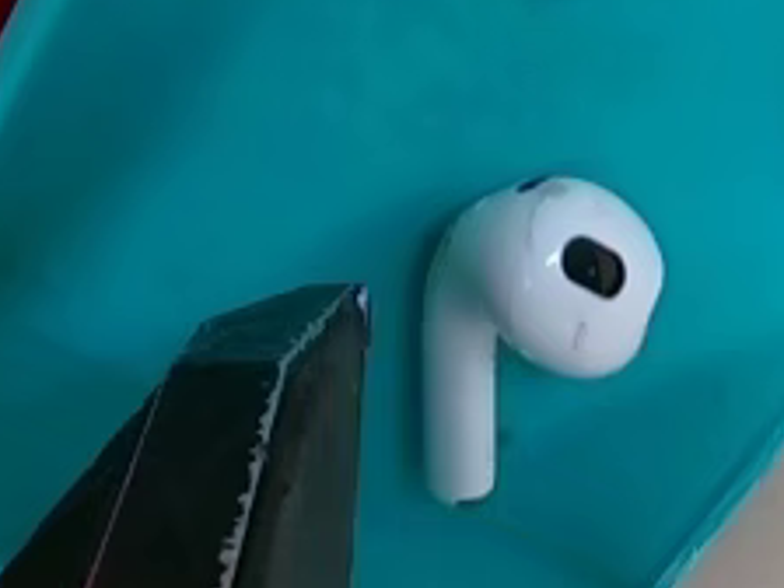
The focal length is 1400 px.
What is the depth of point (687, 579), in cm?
14.1
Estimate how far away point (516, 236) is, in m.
0.11
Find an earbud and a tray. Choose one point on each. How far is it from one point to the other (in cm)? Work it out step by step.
Earbud: pixel (530, 306), depth ≈ 11.4 cm
Tray: pixel (260, 54), depth ≈ 11.1 cm
Offset in the image plane ≈ 3.0 cm
Depth offset = 11.4 - 11.1 = 0.3 cm
Distance = sqrt(offset in the image plane^2 + depth offset^2) = sqrt(3.0^2 + 0.3^2) = 3.0 cm
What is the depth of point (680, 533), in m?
0.14
